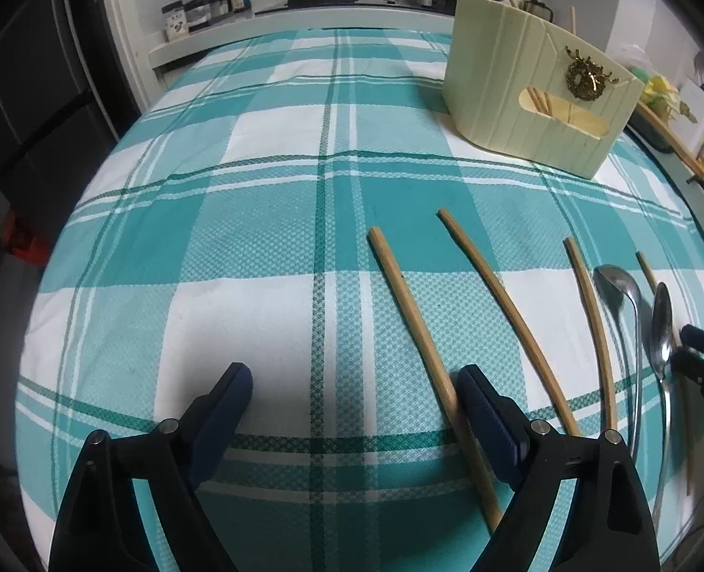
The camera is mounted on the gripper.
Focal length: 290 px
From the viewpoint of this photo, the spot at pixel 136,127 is 240mm away.
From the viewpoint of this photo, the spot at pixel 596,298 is 131mm away.
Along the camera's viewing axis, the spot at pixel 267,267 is 139mm out.
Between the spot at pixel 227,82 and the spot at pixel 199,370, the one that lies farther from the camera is the spot at pixel 227,82.
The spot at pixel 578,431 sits 93mm from the camera.
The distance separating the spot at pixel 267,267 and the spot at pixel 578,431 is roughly 179mm.
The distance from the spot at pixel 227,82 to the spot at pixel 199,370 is 360mm.
